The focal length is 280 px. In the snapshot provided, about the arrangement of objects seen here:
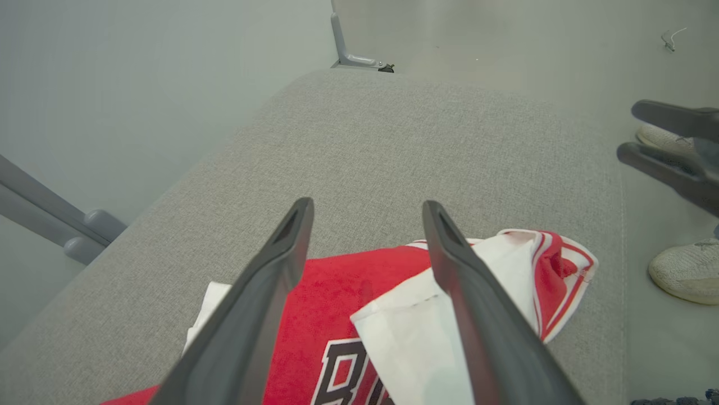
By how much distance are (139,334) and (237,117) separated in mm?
639

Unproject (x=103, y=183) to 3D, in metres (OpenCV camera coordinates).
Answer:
(-0.490, -0.021, 0.506)

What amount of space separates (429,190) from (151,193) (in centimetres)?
62.3

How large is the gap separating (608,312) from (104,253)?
488 millimetres

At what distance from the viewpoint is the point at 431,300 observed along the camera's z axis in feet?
0.493

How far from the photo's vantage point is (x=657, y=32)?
0.962 meters

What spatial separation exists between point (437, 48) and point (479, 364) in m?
1.287

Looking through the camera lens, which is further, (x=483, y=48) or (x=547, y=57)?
(x=483, y=48)

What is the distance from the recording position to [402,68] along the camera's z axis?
1056 mm

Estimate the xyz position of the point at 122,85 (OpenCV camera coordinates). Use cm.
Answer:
(-44.0, -20.5, 49.1)

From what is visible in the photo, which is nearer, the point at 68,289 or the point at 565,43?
the point at 68,289

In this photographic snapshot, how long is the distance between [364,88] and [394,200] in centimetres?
21.8

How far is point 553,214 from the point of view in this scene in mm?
242

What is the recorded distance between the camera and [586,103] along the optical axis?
78.6 cm

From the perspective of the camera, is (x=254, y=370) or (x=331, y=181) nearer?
(x=254, y=370)

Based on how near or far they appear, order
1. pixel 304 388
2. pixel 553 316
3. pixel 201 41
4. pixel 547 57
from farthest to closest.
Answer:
pixel 547 57 → pixel 201 41 → pixel 553 316 → pixel 304 388

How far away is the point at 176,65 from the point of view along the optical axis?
567mm

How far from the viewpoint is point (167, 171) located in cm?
61.4

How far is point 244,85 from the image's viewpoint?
73.8cm

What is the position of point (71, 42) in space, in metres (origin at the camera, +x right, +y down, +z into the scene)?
(-0.461, -0.245, 0.407)

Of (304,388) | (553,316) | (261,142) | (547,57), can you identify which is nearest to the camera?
(304,388)

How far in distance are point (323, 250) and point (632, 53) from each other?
1.317 metres

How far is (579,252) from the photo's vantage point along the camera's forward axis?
196 mm
